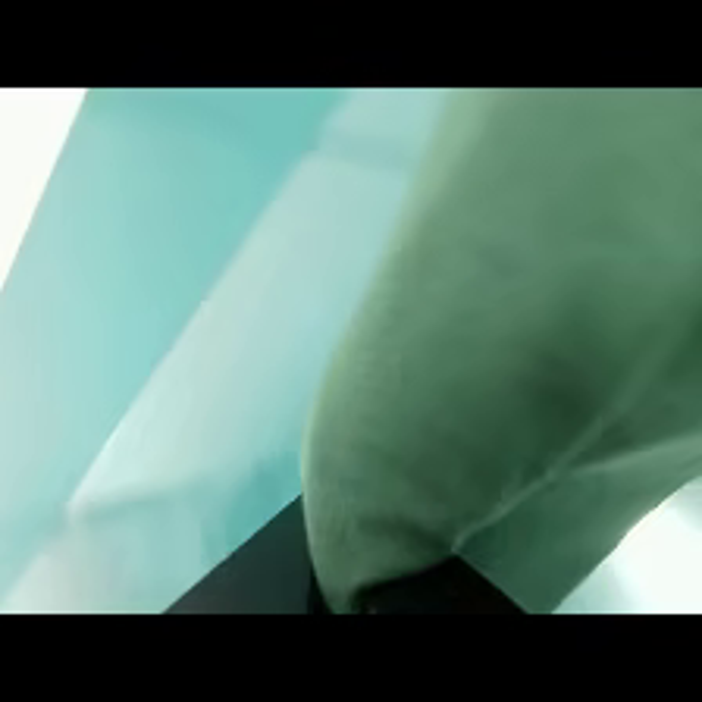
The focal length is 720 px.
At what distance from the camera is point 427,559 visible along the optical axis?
123mm

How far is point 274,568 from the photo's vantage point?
120 mm

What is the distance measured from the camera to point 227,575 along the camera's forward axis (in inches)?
4.74

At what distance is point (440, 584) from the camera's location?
11.4cm

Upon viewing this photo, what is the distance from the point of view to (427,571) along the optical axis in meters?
0.119

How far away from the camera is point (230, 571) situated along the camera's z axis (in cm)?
12.1

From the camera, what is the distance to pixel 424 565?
0.121 metres
